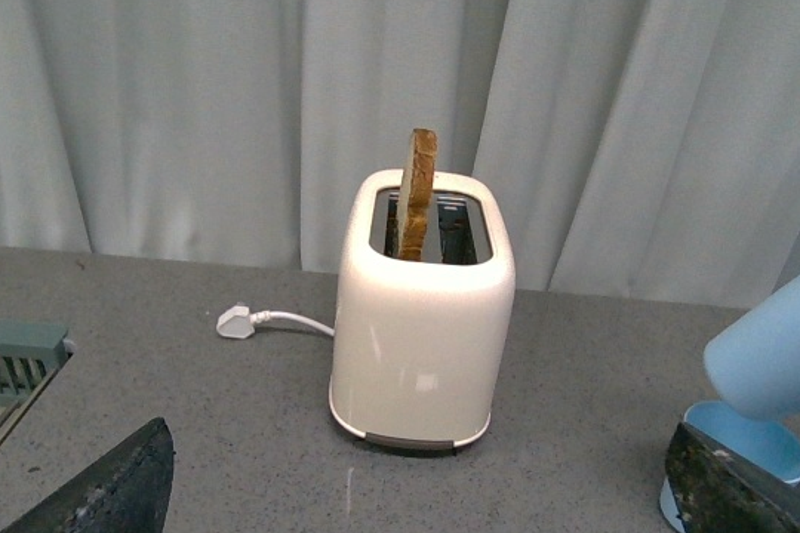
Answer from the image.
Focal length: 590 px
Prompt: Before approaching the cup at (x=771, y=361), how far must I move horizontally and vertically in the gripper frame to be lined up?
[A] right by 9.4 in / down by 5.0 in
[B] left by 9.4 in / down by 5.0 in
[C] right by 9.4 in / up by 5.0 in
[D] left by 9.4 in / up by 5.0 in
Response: A

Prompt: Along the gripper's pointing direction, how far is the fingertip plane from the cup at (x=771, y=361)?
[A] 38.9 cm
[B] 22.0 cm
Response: B

